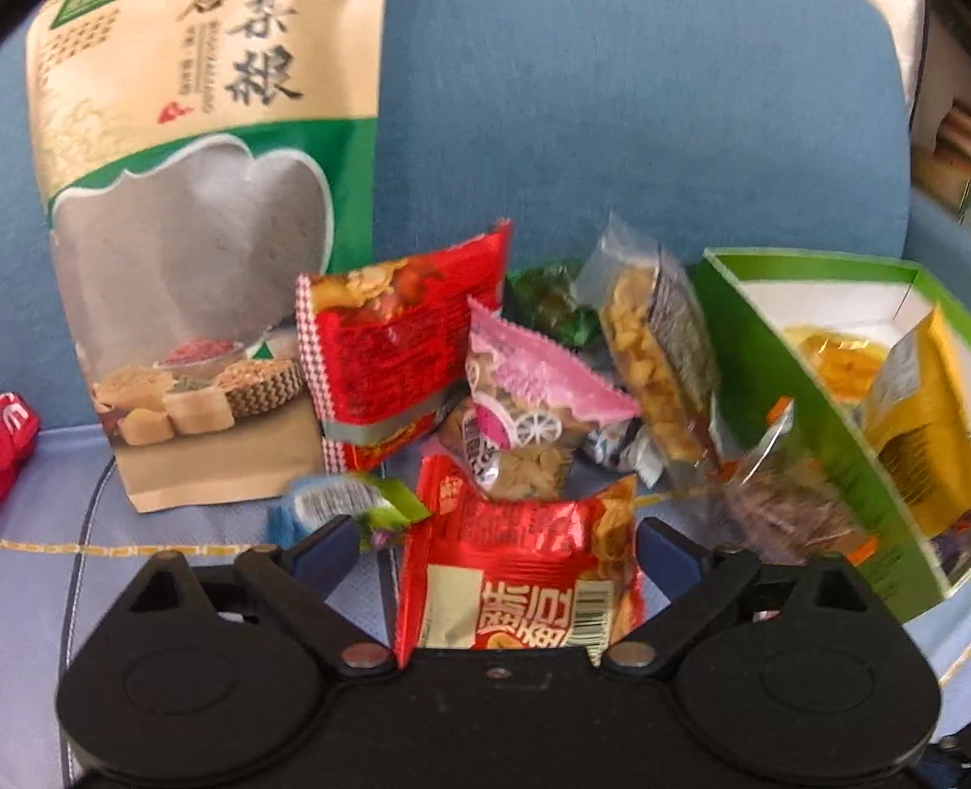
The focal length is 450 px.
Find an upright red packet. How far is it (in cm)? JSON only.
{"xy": [395, 352], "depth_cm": 16.4}
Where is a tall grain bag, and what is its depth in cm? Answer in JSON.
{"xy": [182, 243], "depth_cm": 12.1}
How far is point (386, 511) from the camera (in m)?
0.150
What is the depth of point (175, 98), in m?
0.095
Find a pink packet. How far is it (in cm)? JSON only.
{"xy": [528, 389], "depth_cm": 15.8}
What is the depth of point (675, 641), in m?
0.063
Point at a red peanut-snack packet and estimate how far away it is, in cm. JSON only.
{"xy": [516, 583], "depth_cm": 12.5}
